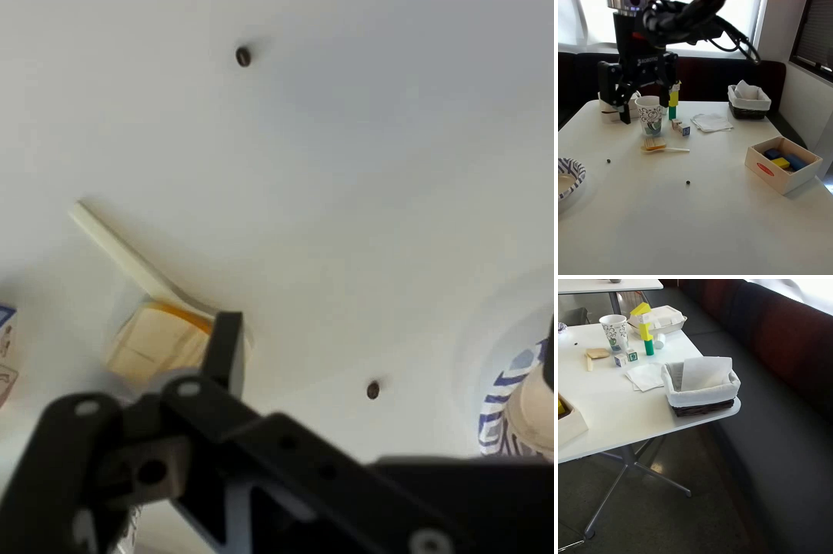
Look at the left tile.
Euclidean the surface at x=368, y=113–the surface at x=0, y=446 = 349mm
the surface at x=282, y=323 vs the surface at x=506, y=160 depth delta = 50mm
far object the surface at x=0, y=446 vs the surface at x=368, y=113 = the surface at x=0, y=446
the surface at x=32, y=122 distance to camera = 319mm
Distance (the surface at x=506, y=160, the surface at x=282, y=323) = 166mm
